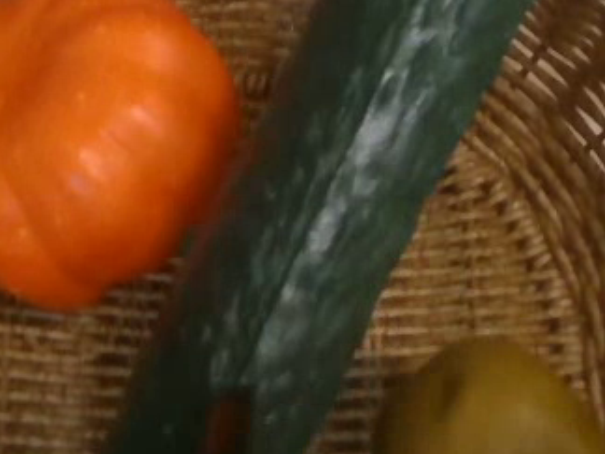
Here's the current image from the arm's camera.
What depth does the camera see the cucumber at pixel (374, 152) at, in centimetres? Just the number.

21.0

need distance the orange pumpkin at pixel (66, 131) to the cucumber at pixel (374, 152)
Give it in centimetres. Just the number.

6.8

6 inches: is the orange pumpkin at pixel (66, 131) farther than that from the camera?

Yes

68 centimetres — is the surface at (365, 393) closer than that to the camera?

Yes

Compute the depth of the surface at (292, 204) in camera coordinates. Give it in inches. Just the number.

8.2

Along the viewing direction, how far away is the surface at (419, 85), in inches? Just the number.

8.3

